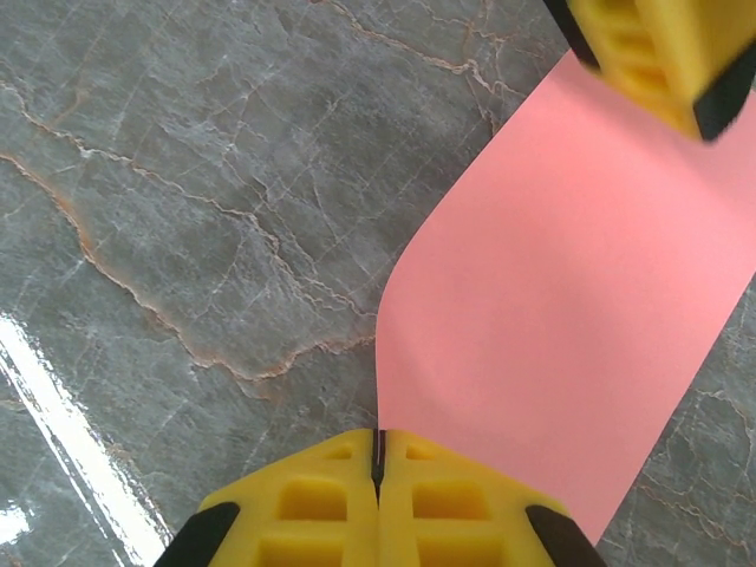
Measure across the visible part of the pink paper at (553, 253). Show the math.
Real size ≈ 10.0 cm
Opposite edges: (449, 193), (711, 345)
Size in the image = √((711 - 449)² + (345 - 193)²) = 303 px
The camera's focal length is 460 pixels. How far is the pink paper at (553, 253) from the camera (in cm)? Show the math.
Depth = focal length × real size / size in the image = 460 × 10.0 / 303 = 15.2 cm
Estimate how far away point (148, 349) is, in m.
0.122
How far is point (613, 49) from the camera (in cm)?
10.0
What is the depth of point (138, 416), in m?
0.118
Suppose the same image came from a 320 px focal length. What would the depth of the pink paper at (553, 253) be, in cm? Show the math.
Depth = focal length × real size / size in the image = 320 × 10.0 / 303 = 10.6 cm
